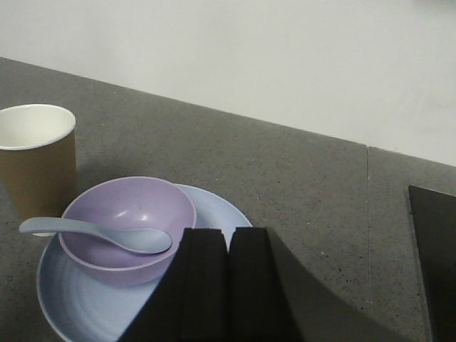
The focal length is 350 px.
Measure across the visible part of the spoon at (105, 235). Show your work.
True size ~ 14.6 cm
Edge pixels: (19, 226), (171, 243)
Apparent size = sqrt((171 - 19)**2 + (243 - 226)**2) = 153 px
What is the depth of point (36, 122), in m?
0.398
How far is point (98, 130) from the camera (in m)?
0.599
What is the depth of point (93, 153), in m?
0.544
